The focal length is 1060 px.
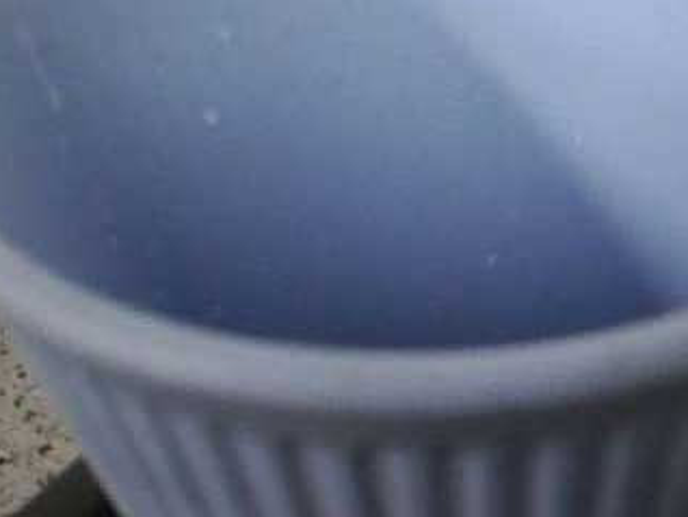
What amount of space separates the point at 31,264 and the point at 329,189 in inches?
2.40

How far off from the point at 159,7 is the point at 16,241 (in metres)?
0.029

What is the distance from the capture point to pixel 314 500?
6.2cm

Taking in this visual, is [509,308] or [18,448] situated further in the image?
[18,448]

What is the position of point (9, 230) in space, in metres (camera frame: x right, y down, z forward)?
(-0.026, -0.002, 0.088)

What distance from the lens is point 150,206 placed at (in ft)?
0.361

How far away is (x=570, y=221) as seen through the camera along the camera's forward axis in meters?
0.123

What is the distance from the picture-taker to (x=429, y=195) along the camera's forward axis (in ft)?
0.412

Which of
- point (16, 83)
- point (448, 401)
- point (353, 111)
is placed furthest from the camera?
point (353, 111)

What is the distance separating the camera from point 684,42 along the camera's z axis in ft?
0.334

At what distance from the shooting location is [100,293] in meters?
0.103

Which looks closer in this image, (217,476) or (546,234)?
(217,476)

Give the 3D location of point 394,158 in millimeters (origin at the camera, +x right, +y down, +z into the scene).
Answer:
(6, -12, 122)

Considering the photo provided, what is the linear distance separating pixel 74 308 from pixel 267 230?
6.2cm

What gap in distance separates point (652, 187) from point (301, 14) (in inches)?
1.65

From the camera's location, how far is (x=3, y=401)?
20.8 centimetres

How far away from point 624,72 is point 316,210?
39 mm

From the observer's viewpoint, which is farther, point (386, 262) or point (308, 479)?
point (386, 262)

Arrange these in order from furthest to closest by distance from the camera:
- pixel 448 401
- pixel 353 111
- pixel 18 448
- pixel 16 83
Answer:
pixel 18 448 > pixel 353 111 > pixel 16 83 > pixel 448 401

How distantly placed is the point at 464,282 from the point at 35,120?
5.7 centimetres

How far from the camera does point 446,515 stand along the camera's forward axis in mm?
61

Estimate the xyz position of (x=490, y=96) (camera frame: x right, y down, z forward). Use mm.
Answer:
(16, -18, 117)

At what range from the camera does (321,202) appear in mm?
123
